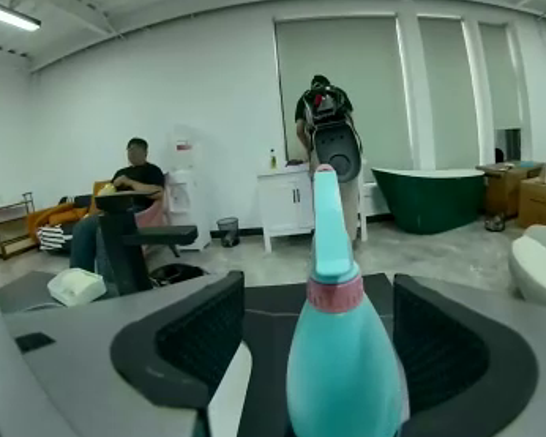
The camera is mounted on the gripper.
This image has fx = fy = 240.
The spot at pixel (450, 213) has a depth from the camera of 201.6 centimeters.
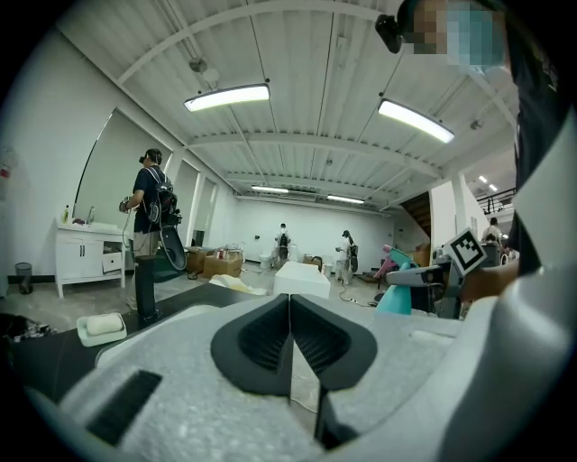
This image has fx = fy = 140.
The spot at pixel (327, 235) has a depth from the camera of 478.4 centimeters.
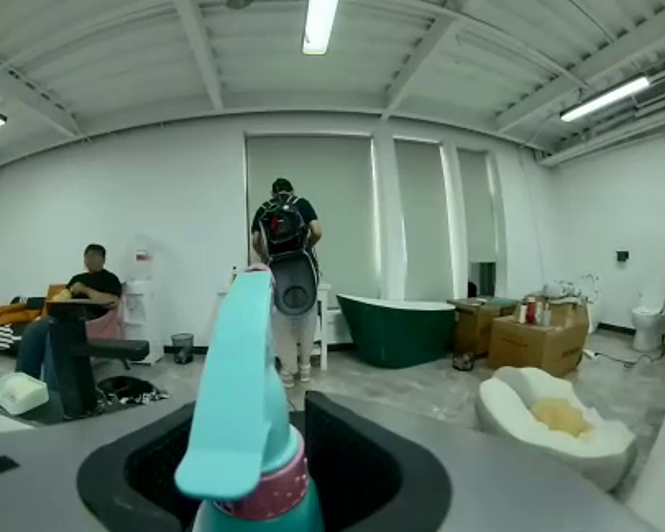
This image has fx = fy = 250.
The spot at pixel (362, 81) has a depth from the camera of 247.9 centimeters.
